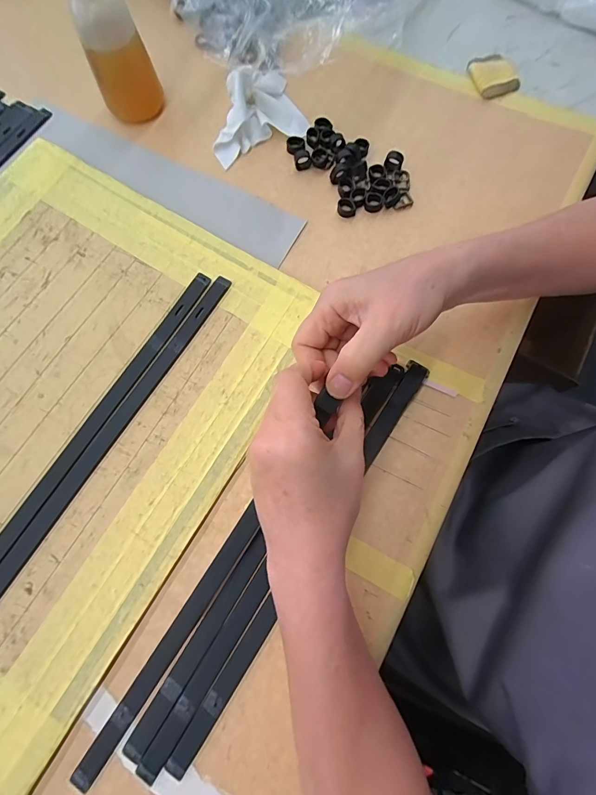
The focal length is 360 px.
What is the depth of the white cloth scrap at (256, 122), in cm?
39.9
